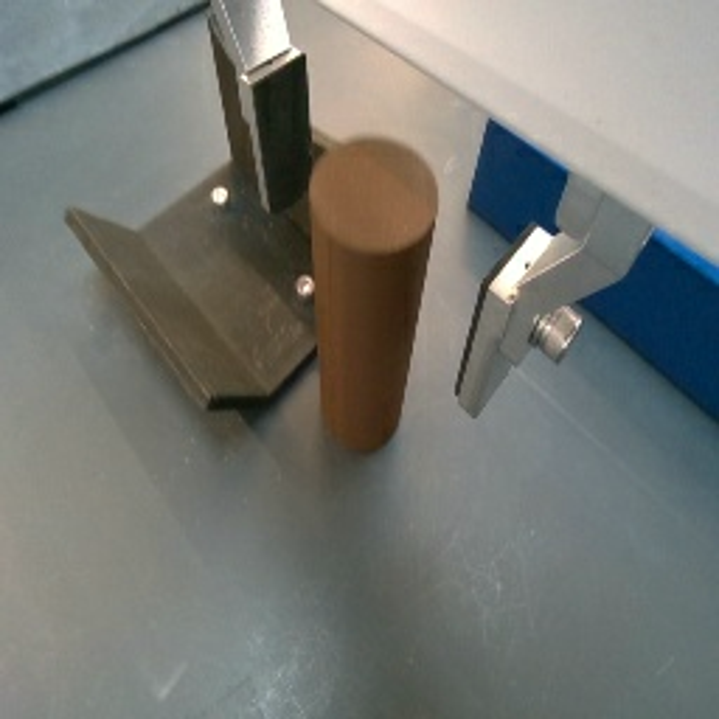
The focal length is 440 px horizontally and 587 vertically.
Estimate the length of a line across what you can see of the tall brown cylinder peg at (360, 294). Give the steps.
True size ≈ 3.5 cm
Opposite edges: (315, 294), (419, 294)
Size in pixels = 419 - 315 = 104 px
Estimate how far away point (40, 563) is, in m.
0.182
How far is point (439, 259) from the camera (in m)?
0.259
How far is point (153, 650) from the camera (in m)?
0.170
